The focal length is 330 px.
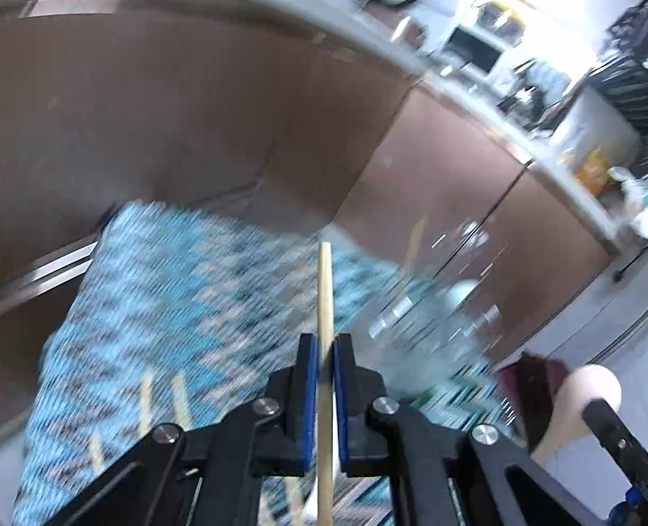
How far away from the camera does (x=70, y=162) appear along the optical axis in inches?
10.00

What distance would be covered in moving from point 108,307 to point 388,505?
0.352 metres

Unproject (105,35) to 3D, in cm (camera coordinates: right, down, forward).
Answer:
(-19.9, -20.5, 18.7)

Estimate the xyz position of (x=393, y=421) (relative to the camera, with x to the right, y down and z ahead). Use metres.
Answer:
(0.017, 0.039, 0.072)

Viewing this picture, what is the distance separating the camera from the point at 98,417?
0.670ft

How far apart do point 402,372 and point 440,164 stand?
0.862 m

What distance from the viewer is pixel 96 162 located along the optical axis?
287mm

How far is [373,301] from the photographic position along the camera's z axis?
1.064 ft

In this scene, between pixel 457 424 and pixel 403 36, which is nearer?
pixel 457 424

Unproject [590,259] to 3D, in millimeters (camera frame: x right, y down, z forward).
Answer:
(906, -6, 828)

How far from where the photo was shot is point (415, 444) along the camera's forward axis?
2.48 inches

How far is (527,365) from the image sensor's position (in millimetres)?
782

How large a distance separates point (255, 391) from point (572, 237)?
1065 millimetres

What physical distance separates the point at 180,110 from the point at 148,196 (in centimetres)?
13.3

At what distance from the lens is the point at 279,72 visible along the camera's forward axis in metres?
0.432

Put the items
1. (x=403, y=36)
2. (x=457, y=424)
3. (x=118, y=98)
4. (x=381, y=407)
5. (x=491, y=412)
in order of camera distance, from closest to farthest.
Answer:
(x=381, y=407)
(x=118, y=98)
(x=457, y=424)
(x=491, y=412)
(x=403, y=36)

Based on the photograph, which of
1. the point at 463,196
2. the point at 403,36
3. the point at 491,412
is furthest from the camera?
the point at 403,36

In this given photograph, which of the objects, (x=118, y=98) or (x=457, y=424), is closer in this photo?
(x=118, y=98)

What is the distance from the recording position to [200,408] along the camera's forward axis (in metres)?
0.260

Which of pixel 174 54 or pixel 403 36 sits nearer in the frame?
pixel 174 54

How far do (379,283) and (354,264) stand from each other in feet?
0.168

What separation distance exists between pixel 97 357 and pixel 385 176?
3.454ft

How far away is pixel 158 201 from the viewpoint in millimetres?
429
